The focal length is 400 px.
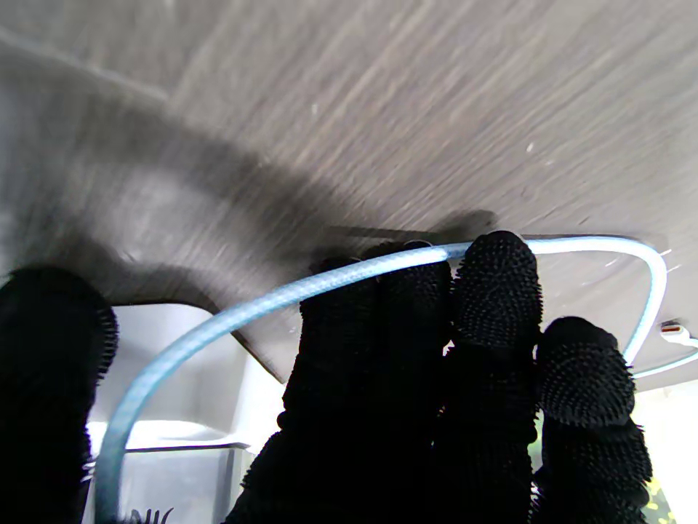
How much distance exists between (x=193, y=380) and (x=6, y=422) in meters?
0.037

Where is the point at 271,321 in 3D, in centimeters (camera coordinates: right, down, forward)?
(-2.3, 1.8, 12.3)

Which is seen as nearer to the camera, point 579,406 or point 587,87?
point 587,87

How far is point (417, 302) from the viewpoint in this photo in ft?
0.341

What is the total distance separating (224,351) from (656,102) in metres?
0.111

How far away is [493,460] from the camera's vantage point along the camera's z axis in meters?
0.090

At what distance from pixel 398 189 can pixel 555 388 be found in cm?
5.9

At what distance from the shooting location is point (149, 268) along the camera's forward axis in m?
0.094

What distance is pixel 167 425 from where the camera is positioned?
3.80 inches

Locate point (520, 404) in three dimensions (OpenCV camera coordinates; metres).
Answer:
(0.042, 0.035, 0.094)

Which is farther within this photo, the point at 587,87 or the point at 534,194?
the point at 534,194

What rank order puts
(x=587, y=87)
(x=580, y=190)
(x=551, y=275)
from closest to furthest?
(x=587, y=87) < (x=580, y=190) < (x=551, y=275)

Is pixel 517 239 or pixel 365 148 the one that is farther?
pixel 517 239

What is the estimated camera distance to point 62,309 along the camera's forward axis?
90 millimetres

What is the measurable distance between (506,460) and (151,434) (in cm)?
9.0

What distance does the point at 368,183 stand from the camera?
0.239 ft

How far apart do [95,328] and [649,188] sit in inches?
4.88

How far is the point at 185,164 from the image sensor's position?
6.6 cm

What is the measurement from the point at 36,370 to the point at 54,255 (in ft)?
0.078

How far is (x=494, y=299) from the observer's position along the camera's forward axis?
9.1 cm

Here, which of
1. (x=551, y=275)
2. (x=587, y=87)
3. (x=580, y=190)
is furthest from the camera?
(x=551, y=275)

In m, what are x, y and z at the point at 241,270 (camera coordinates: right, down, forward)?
(-0.026, 0.002, 0.098)

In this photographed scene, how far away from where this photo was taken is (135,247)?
3.38 inches
